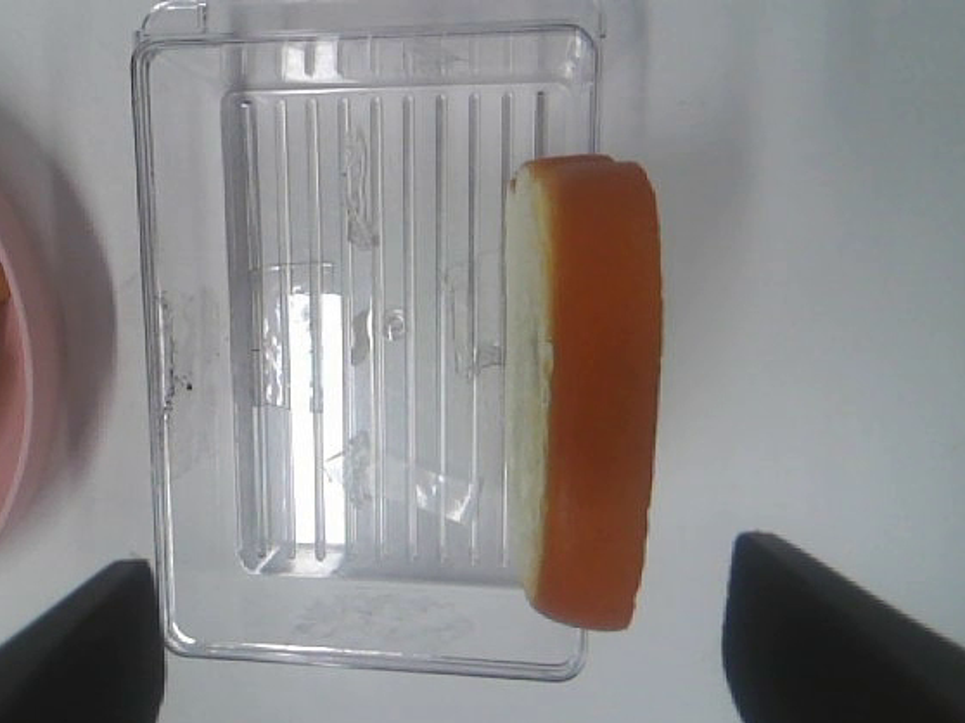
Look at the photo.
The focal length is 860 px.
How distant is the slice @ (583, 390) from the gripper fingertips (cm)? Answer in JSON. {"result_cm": 5.5}
